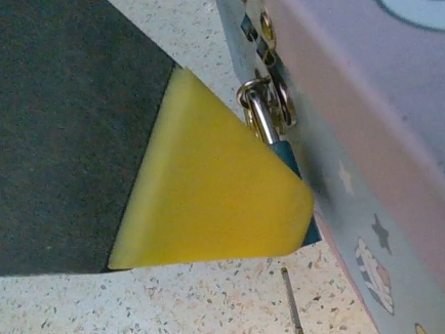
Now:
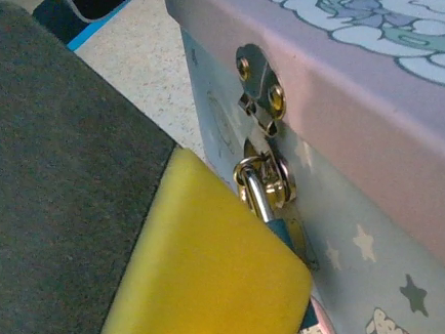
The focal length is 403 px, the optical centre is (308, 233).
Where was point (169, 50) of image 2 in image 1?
out of view
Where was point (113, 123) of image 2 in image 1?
moved
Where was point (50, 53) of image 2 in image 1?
moved
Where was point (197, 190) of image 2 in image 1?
moved
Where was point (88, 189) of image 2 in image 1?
moved
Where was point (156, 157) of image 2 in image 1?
moved
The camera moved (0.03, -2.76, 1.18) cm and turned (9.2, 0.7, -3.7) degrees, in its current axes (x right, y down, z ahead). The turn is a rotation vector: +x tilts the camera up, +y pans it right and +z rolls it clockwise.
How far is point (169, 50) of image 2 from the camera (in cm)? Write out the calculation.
Same point in image 1: out of view, so can't triangulate
Depth: about 39.2 cm
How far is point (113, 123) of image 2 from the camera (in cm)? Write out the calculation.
Same point in image 1: it moved, so can't triangulate
Depth: about 5.7 cm
